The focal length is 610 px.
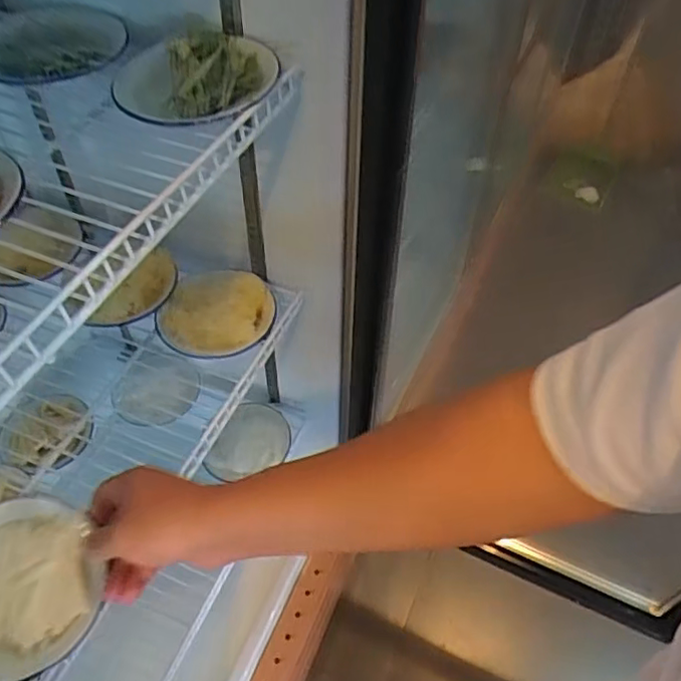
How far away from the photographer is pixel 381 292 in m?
1.170

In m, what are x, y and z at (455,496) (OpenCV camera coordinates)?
(0.079, 0.107, 0.421)

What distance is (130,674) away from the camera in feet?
2.536

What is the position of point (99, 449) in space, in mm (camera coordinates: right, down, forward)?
(-361, 164, 921)

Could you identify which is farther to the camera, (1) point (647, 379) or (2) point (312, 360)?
(2) point (312, 360)

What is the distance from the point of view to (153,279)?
697 millimetres

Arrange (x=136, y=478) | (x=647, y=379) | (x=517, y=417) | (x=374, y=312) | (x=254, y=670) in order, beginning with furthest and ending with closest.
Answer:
(x=374, y=312) > (x=254, y=670) > (x=136, y=478) > (x=517, y=417) > (x=647, y=379)

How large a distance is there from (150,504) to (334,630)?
3.193 ft

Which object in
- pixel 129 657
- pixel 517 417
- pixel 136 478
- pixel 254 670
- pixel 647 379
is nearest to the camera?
pixel 647 379

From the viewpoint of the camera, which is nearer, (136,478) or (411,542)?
(411,542)

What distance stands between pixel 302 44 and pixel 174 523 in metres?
0.404

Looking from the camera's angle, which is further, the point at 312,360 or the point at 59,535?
the point at 312,360

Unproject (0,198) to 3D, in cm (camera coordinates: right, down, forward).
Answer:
(-22.2, -9.3, 40.2)

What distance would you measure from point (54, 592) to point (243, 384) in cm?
25.8

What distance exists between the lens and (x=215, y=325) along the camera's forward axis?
0.652m

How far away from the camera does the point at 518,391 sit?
407 millimetres

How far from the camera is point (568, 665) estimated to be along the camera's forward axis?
1.315 meters

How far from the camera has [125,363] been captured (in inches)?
39.40

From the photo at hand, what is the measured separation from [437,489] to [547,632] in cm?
110.2

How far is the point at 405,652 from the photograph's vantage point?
1.293 m

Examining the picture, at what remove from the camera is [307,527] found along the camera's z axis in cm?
43.6

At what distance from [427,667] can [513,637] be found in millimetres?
204

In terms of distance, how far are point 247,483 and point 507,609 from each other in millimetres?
1079
